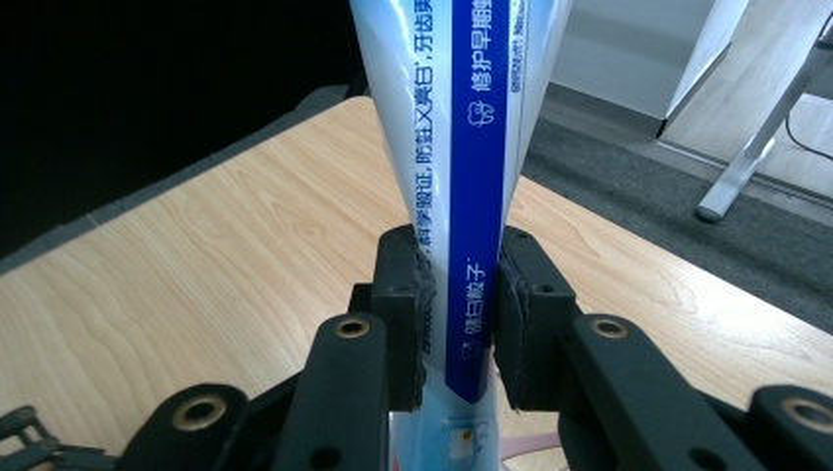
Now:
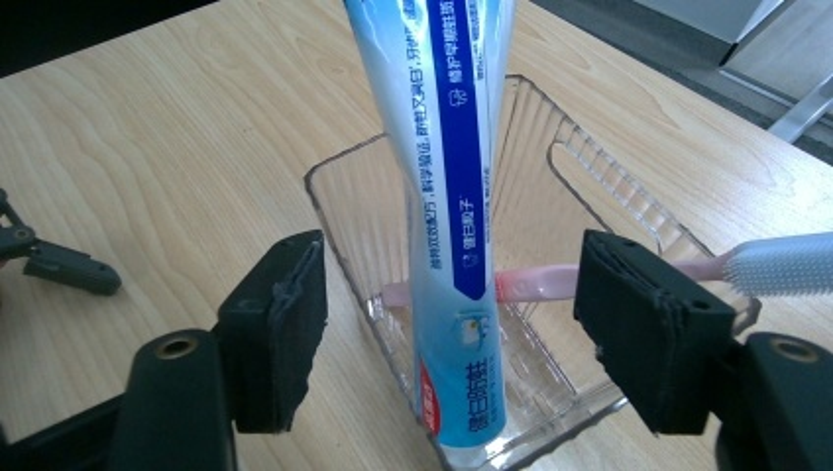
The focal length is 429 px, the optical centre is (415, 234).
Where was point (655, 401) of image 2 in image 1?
on the gripper
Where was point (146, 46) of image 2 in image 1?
[142, 223]
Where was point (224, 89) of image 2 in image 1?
[213, 260]
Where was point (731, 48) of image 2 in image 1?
[663, 123]
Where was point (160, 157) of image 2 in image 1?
[160, 335]
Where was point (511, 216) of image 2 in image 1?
hidden
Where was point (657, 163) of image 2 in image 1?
[584, 294]
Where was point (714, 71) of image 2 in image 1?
[652, 143]
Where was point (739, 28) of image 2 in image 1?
[666, 106]
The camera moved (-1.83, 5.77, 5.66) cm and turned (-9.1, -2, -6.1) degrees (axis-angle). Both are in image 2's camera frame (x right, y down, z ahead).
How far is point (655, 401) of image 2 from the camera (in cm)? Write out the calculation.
Same point in image 1: it moves with the camera, so can't triangulate
Depth by eye: about 7.3 cm
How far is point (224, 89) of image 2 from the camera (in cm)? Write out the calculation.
Same point in image 1: (213, 260)
Lens distortion: small
Without the rotation = (213, 260) rotated by (9.1, 2, 6.1) degrees = (232, 171)
Disparity in y = 171 - 89 = 82 px
Pixels from centre = 171 - 234 = -63 px
Depth = (focal length * move down - pixels from centre * move ahead) / disparity = (429 * 5.77 - (-63) * 5.66) / 82 = (2475.33 - (-356.58)) / 82 = 2831.91 / 82 = 34.5 cm
